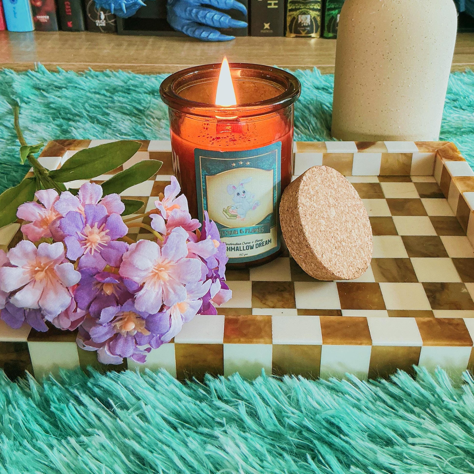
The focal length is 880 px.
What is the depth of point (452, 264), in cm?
50.1
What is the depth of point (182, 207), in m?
0.433
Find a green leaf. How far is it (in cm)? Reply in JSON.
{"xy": [96, 160], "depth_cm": 45.4}
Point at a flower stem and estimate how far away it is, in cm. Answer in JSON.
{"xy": [32, 159], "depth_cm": 43.6}
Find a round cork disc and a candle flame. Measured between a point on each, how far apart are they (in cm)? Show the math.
Round cork disc: pixel (326, 225), depth ≈ 47.0 cm
Candle flame: pixel (225, 87), depth ≈ 47.9 cm
Difference across the image ≈ 9.2 cm
Depth difference = 47.9 - 47.0 = 0.9 cm
Straight-line distance = √(difference across the image² + depth difference²) = √(9.2² + 0.9²) = 9.2 cm
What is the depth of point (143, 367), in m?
0.431
